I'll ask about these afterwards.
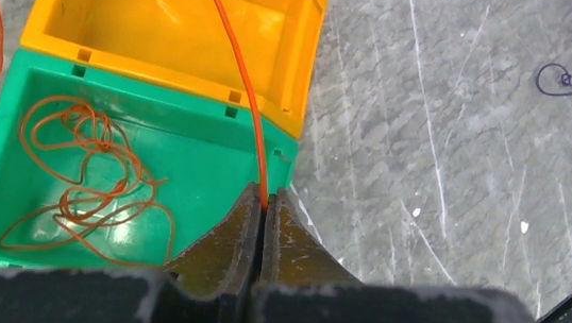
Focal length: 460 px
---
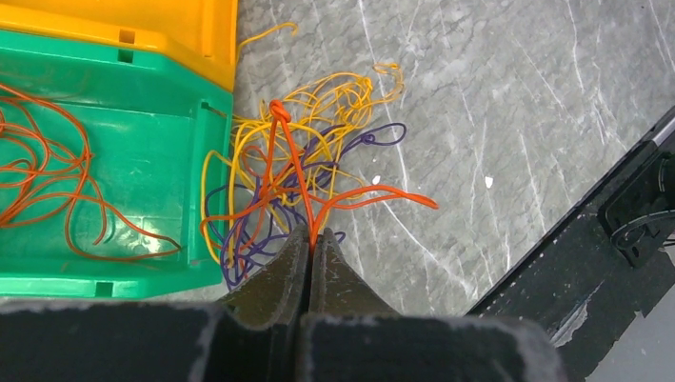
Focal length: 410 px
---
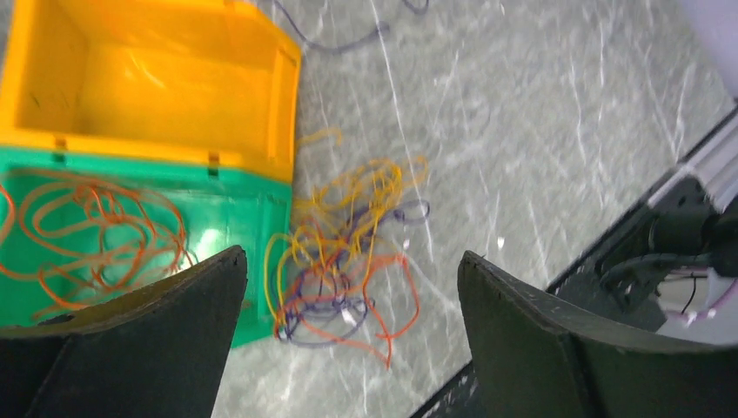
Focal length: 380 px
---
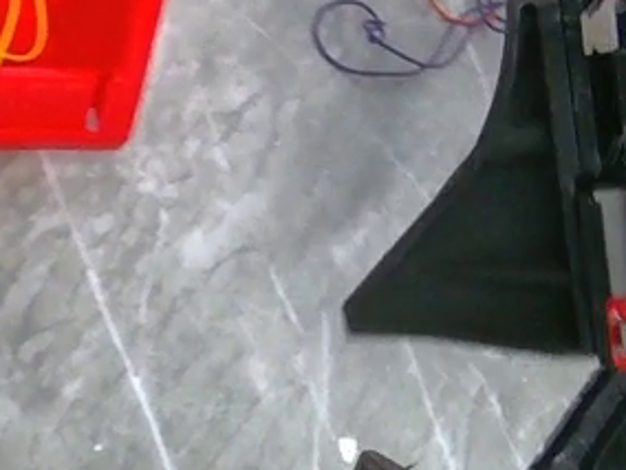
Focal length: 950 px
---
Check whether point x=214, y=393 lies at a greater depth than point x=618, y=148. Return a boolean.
True
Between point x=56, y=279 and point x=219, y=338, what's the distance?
approx 0.069 metres
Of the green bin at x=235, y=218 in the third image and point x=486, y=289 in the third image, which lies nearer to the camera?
Point x=486, y=289 in the third image.
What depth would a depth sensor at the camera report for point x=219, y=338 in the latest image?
I'd say 0.368 metres.
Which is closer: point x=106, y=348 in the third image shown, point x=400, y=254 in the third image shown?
Point x=106, y=348 in the third image shown is the nearer one.
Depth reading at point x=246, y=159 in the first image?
Around 0.351 metres.
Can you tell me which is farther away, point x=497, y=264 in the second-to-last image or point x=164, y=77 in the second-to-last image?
Point x=497, y=264 in the second-to-last image sits farther back.
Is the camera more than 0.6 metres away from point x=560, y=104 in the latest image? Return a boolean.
False
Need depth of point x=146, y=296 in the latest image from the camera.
The depth is 0.355 metres.
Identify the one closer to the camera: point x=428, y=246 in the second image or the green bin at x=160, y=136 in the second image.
Should be the green bin at x=160, y=136 in the second image.
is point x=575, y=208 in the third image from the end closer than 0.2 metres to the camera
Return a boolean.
False
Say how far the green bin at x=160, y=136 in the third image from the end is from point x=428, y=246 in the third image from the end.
0.217 metres
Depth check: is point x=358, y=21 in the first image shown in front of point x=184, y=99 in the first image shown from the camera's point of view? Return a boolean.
False
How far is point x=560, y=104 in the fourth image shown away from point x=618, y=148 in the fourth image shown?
Close to 0.018 metres.
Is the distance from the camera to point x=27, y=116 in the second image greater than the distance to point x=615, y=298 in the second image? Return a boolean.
False
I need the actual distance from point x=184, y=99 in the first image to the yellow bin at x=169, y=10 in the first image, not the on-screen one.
About 0.118 metres.
